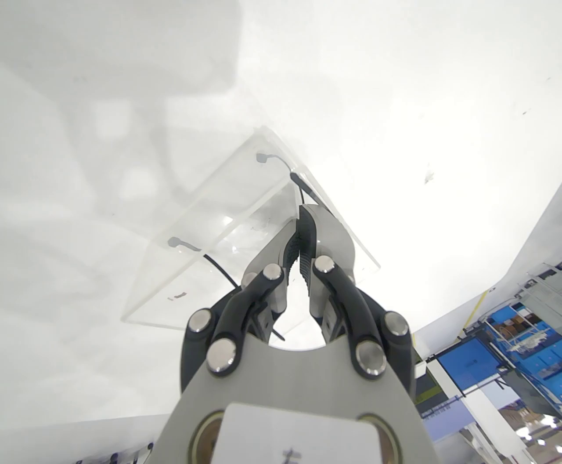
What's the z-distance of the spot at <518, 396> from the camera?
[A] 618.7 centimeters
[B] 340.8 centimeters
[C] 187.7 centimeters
[B] 340.8 centimeters
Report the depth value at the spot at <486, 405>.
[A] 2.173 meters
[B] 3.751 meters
[B] 3.751 meters
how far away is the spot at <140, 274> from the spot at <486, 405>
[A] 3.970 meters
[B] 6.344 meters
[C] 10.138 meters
[B] 6.344 meters
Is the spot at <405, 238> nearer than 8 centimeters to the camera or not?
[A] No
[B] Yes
[A] No
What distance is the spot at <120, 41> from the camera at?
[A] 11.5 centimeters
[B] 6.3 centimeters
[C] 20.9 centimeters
[B] 6.3 centimeters
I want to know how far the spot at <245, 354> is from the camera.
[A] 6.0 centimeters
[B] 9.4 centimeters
[A] 6.0 centimeters
